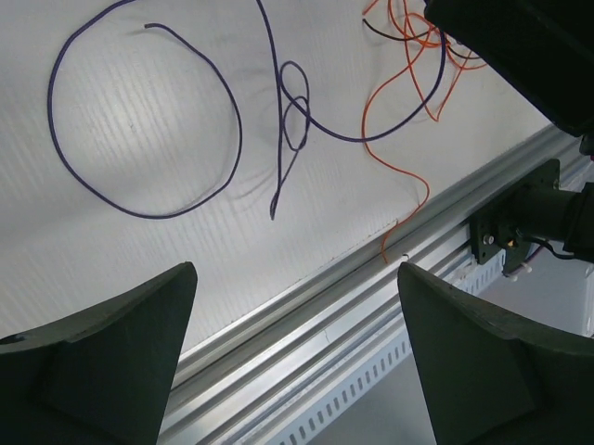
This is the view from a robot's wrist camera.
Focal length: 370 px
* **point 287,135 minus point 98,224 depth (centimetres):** 5.2
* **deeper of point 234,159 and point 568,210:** point 568,210
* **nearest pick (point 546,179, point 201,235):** point 201,235
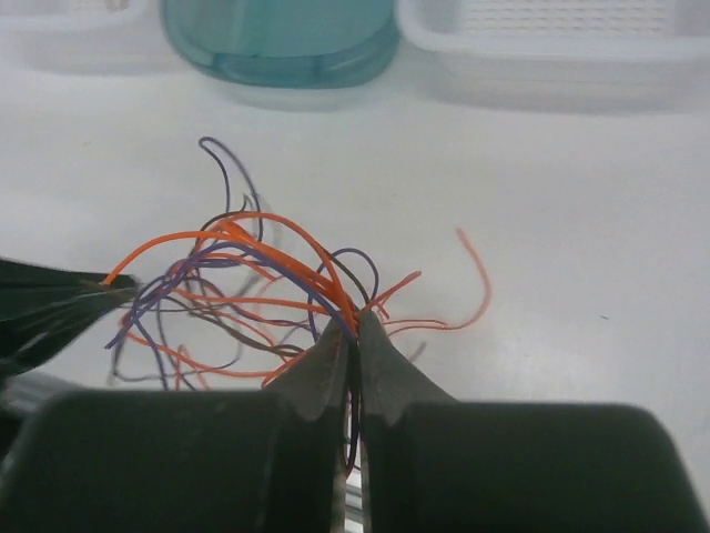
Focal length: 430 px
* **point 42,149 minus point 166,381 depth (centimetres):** 8.7
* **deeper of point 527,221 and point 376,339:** point 527,221
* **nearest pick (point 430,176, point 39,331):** point 39,331
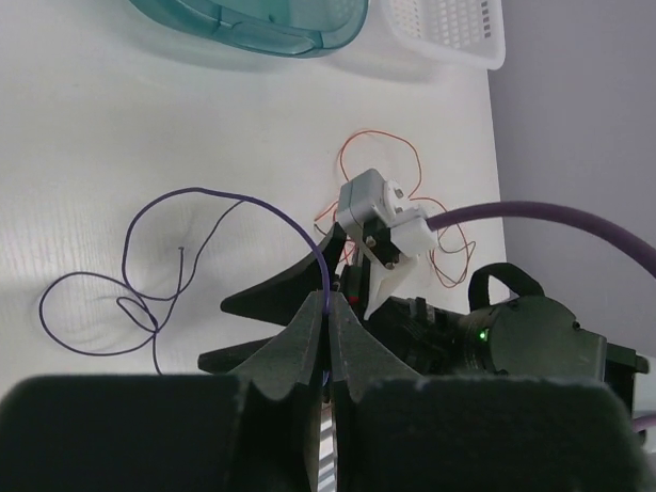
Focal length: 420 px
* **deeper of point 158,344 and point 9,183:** point 158,344
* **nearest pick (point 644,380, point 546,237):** point 644,380
